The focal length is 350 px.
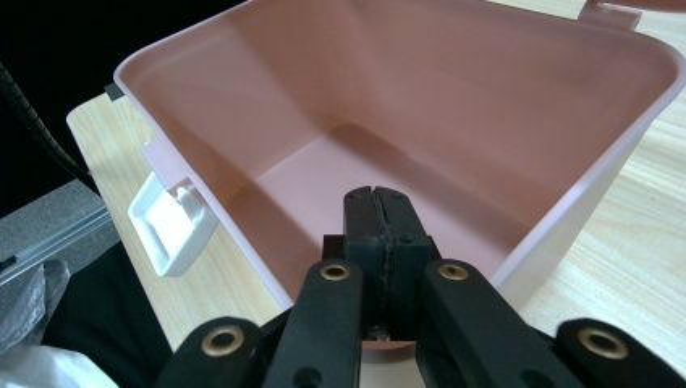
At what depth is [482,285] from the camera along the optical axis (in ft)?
0.22

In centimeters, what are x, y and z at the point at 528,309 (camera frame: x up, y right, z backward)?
(-6.4, 10.4, -19.4)

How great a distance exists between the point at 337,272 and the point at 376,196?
0.127ft

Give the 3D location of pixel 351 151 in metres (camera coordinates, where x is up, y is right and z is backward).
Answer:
(0.037, 0.009, -0.302)

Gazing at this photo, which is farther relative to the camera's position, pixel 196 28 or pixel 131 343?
pixel 131 343

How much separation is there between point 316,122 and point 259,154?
0.06 metres

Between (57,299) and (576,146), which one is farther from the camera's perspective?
(57,299)

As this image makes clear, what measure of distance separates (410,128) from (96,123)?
364 millimetres

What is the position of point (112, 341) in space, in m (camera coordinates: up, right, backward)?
(-0.127, -0.198, -0.301)

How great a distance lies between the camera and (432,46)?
21.5cm

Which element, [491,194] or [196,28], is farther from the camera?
[491,194]

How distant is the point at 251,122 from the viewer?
266 millimetres

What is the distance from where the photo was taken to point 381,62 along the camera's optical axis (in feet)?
0.85

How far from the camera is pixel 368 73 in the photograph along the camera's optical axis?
0.28 metres

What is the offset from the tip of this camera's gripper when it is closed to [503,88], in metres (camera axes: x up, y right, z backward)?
(0.066, 0.079, -0.077)

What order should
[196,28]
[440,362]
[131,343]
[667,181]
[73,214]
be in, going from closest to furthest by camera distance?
[440,362]
[196,28]
[667,181]
[131,343]
[73,214]

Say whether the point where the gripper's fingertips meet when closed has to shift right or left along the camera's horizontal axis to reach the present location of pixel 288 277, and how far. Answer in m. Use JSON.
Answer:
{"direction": "left", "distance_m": 0.044}

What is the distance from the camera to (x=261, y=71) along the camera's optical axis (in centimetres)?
25.0

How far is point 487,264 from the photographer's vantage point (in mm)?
216

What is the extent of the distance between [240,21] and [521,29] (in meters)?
0.16

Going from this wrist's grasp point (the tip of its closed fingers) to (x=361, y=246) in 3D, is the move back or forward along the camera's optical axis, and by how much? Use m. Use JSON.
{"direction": "back", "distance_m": 0.034}

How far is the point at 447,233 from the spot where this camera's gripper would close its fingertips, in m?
0.14

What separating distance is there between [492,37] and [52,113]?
1189mm

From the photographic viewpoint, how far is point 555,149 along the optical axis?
186mm

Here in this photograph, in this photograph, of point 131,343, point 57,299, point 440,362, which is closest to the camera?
point 440,362

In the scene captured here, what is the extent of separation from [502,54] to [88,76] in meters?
1.12

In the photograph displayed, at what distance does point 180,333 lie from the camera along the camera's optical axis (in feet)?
0.72
